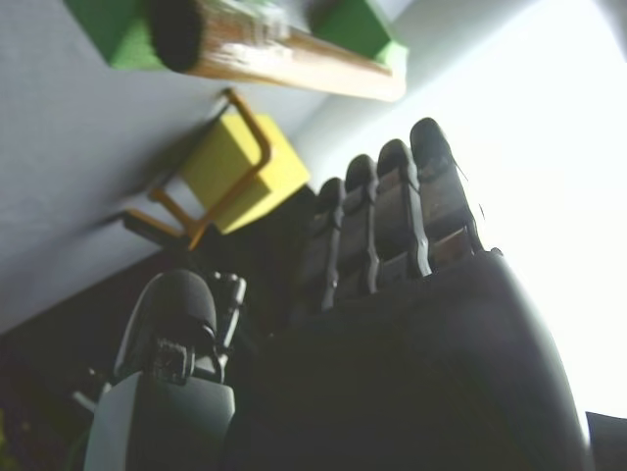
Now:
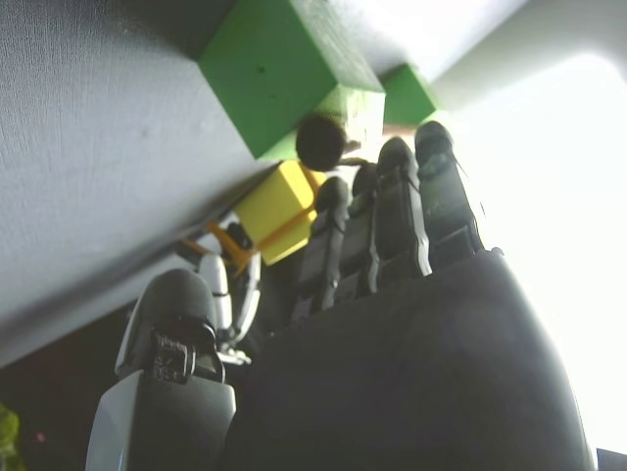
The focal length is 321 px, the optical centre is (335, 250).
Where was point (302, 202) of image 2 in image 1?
[250, 159]
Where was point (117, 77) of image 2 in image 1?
out of view
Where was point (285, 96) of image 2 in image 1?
out of view
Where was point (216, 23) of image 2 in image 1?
out of view
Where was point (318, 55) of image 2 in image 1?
out of view
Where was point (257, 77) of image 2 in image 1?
out of view
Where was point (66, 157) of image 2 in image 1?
out of view
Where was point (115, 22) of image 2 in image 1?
out of view
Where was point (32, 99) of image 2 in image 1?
out of view
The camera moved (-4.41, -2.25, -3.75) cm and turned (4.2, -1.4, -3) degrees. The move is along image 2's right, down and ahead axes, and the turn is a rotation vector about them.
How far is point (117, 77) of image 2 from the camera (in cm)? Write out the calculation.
Match in image 1: out of view, so can't triangulate
Estimated depth ≈ 15.7 cm
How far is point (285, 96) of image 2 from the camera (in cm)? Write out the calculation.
Match in image 1: out of view, so can't triangulate
Estimated depth ≈ 16.1 cm
